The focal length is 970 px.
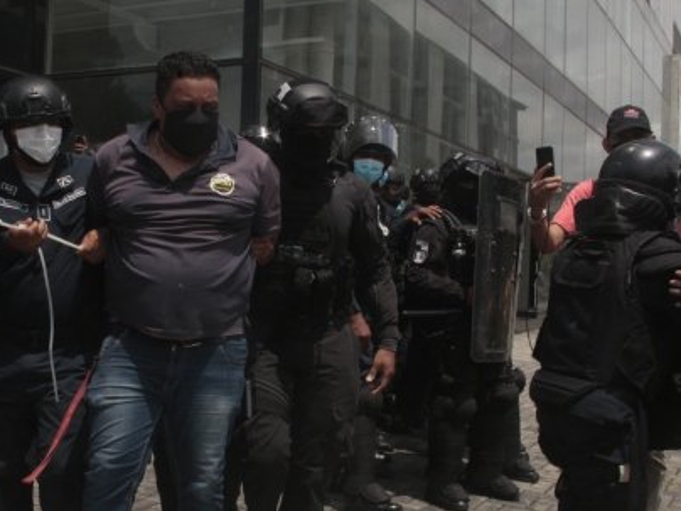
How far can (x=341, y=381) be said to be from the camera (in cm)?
378

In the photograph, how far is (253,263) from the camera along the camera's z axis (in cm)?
346

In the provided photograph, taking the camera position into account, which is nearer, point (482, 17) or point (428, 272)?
point (428, 272)

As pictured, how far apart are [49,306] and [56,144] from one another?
603 mm

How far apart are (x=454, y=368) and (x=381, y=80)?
6963 mm

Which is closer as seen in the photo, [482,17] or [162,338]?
[162,338]

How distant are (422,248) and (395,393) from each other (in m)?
1.09

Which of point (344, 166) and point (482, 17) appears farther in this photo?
point (482, 17)

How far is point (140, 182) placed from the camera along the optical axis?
3234 millimetres

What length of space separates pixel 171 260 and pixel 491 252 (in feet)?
6.38

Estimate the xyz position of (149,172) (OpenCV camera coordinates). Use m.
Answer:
(-0.65, -0.28, 3.26)

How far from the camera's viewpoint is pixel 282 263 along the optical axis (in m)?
3.70

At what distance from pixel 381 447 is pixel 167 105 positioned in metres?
3.77

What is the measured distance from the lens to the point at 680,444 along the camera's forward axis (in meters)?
3.88

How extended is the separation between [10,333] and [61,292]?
0.25 metres

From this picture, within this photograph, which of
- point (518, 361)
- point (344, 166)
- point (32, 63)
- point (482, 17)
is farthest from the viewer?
point (482, 17)

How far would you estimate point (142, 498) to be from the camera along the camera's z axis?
5.18 metres

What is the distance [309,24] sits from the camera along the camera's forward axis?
1026 cm

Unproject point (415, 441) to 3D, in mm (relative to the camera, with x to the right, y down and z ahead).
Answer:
(537, 1343, 7133)

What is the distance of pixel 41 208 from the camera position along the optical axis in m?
3.45

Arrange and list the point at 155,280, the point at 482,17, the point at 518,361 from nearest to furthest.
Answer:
1. the point at 155,280
2. the point at 518,361
3. the point at 482,17

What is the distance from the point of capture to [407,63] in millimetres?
12715

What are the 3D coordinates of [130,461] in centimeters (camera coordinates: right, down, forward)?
(-70, 69, 321)
